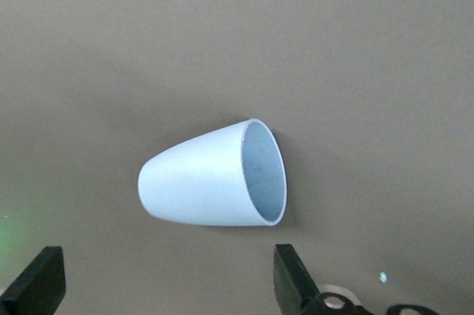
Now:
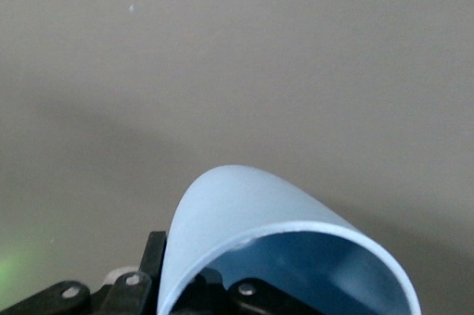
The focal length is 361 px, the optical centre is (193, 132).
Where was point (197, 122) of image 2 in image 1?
[144, 75]
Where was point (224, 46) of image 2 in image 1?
out of view
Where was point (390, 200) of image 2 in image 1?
[393, 179]
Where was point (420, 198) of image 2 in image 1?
[440, 177]
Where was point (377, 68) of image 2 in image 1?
out of view
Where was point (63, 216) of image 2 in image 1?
[15, 191]
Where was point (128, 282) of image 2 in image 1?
on the gripper
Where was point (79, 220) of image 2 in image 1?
[29, 195]
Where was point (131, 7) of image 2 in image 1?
out of view
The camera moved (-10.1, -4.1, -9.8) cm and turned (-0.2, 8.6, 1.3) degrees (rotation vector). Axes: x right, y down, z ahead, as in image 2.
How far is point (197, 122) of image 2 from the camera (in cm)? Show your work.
Same point in image 1: (144, 75)
Lens distortion: small
Without the rotation = (144, 75) rotated by (0.2, -8.6, -1.3) degrees = (86, 74)
Parallax in x = 86 − 197 = -111 px
Pixels from centre = 86 − 193 = -107 px
Depth = (focal length × move right − pixels from centre × move ahead) ÷ parallax = (361 × (-10.1) − (-107) × (-9.8)) ÷ (-111) = (-3646.1 − 1048.6) ÷ (-111) = -4694.7 ÷ (-111) = 42.3 cm
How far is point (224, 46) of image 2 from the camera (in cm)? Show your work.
Same point in image 1: out of view, so can't triangulate
Depth ≈ 39.8 cm
